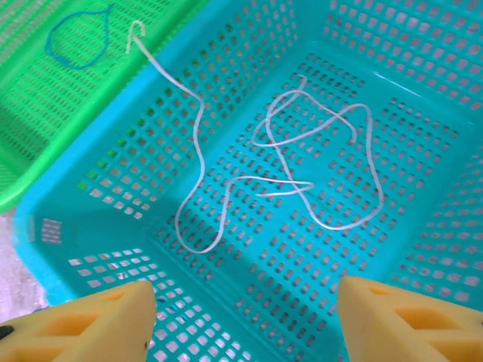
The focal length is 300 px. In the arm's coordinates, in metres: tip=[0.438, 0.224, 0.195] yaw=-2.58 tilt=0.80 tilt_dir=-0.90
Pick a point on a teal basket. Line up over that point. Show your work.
Teal basket: pixel (253, 299)
Where the gripper would land: (268, 290)
Offset right in the image: about -0.012 m
Offset up in the image: about -0.006 m
Image right, in the arm's axes = (cos(yaw), sin(yaw)) = (cos(-2.58), sin(-2.58)) = (-0.846, -0.533)
Image up, in the arm's axes = (-sin(yaw), cos(yaw)) = (0.533, -0.846)
Move = offset right * image right + offset up * image up = -0.012 * (-0.846, -0.533) + (-0.006) * (0.533, -0.846) = (0.007, 0.011) m
New position = tip + move = (0.438, 0.224) + (0.007, 0.011) = (0.445, 0.235) m
Distance to move = sqrt(0.007^2 + 0.011^2) = 0.013 m
Lined up before the move (within 0.02 m)? 0.013 < 0.02, so yes
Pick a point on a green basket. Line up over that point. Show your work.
Green basket: pixel (49, 99)
Where the gripper would land: (268, 290)
Offset right in the image: about -0.247 m
Offset up in the image: about 0.216 m
Image right, in the arm's axes = (cos(yaw), sin(yaw)) = (cos(-2.58), sin(-2.58)) = (-0.846, -0.533)
Image up, in the arm's axes = (-sin(yaw), cos(yaw)) = (0.533, -0.846)
Move = offset right * image right + offset up * image up = -0.247 * (-0.846, -0.533) + 0.216 * (0.533, -0.846) = (0.324, -0.051) m
New position = tip + move = (0.438, 0.224) + (0.324, -0.051) = (0.762, 0.173) m
Distance to move = sqrt(0.324^2 + (-0.051)^2) = 0.328 m
Lined up before the move (within 0.02 m)? 0.328 >= 0.02, so no
